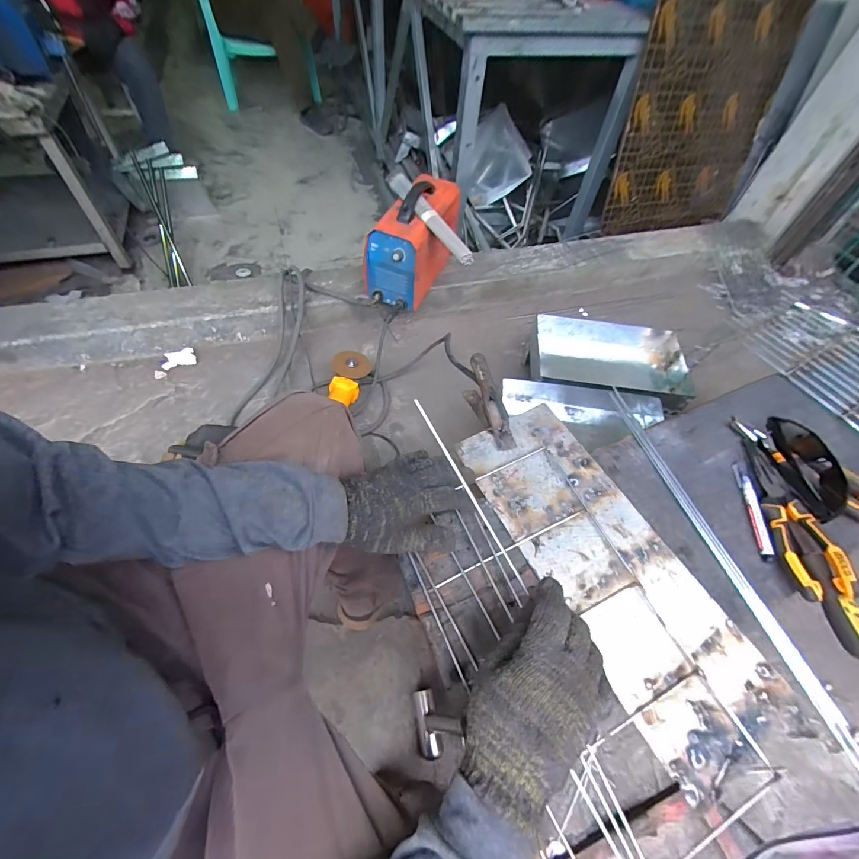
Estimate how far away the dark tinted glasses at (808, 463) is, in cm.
50.6
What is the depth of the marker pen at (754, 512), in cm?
50.6
